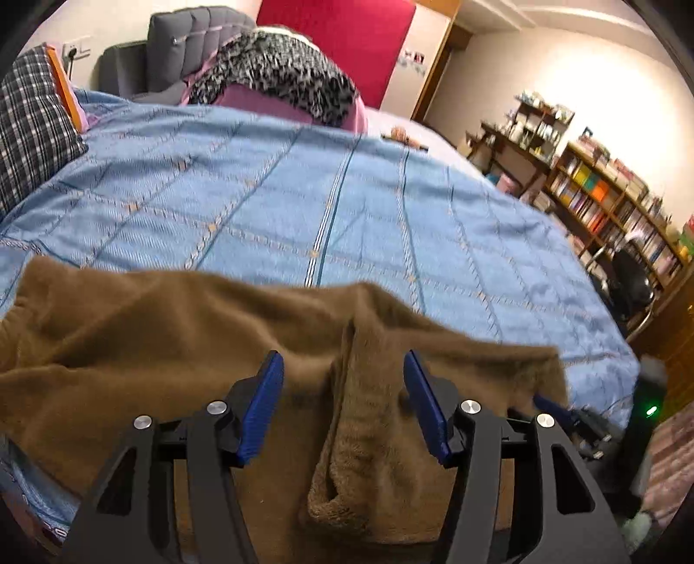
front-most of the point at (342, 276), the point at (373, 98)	the point at (342, 276)
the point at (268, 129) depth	50 cm
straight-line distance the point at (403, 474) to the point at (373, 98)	366 cm
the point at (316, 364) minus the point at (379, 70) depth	-232 cm
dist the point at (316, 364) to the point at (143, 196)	34 cm
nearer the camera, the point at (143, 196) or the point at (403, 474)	the point at (403, 474)
